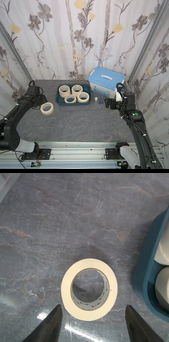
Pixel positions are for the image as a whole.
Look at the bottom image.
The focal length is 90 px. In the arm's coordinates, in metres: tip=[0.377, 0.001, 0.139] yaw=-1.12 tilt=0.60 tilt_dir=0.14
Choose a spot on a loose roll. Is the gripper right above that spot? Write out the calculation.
Loose roll: pixel (67, 290)
Where the gripper would land: (81, 285)
Gap right in the image ≈ -0.031 m
Gap up in the image ≈ -0.002 m
Image right, in the arm's axes = (cos(yaw), sin(yaw)) = (cos(-1.12), sin(-1.12)) = (0.436, -0.900)
Image up, in the arm's axes = (-sin(yaw), cos(yaw)) = (0.900, 0.436)
Move = gap right × image right + gap up × image up = -0.031 × (0.436, -0.900) + (-0.002) × (0.900, 0.436) = (-0.015, 0.027) m
New position = tip + move = (0.377, 0.001) + (-0.015, 0.027) = (0.362, 0.028) m
Length of the move = √((-0.015)² + 0.027²) = 0.031 m
Lined up (within 0.02 m)? 0.031 ≥ 0.02, so no
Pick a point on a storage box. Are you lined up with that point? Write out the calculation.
Storage box: pixel (145, 284)
Where the gripper would land: (81, 285)
Gap right in the image ≈ 0.110 m
Gap up in the image ≈ 0.010 m
Image right, in the arm's axes = (cos(yaw), sin(yaw)) = (cos(-1.12), sin(-1.12)) = (0.436, -0.900)
Image up, in the arm's axes = (-sin(yaw), cos(yaw)) = (0.900, 0.436)
Move = gap right × image right + gap up × image up = 0.110 × (0.436, -0.900) + 0.010 × (0.900, 0.436) = (0.057, -0.095) m
New position = tip + move = (0.377, 0.001) + (0.057, -0.095) = (0.434, -0.094) m
Length of the move = √(0.057² + (-0.095)²) = 0.111 m
Lined up (within 0.02 m)? 0.111 ≥ 0.02, so no
